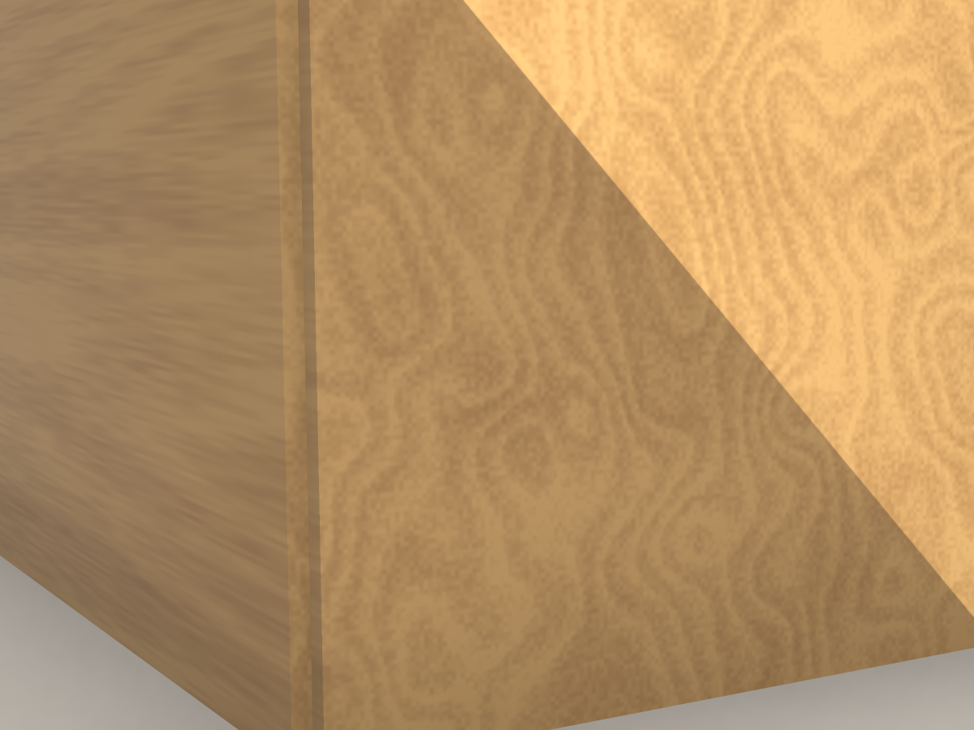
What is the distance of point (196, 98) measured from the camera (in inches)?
11.00

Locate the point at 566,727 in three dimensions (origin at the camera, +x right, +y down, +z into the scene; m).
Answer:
(0.013, 0.059, 0.279)

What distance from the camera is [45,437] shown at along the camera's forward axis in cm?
37.2

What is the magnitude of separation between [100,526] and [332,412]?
105mm

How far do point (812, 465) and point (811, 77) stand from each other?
0.068 m

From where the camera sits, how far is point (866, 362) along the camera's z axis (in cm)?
30.5

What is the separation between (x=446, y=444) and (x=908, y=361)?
0.096 metres

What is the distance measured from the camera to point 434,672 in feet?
0.875

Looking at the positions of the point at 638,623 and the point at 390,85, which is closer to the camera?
the point at 390,85

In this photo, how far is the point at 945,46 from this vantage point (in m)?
0.308

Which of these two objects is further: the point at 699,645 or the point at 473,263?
the point at 699,645

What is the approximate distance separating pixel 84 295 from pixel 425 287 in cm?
10.8

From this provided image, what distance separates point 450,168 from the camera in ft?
0.854

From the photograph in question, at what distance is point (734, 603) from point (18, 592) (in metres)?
0.168

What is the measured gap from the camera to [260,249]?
10.21 inches

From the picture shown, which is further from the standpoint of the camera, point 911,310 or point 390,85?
point 911,310

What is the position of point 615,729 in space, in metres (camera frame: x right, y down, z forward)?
(0.021, 0.059, 0.278)

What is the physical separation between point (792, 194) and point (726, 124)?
19mm

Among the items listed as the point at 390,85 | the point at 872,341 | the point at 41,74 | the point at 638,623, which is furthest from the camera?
the point at 41,74

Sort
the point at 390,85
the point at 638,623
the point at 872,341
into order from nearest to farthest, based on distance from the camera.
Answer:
the point at 390,85, the point at 638,623, the point at 872,341

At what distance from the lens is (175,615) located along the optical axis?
30.4cm

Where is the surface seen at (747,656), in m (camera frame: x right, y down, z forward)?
(0.045, 0.051, 0.297)

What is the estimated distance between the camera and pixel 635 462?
0.282 m
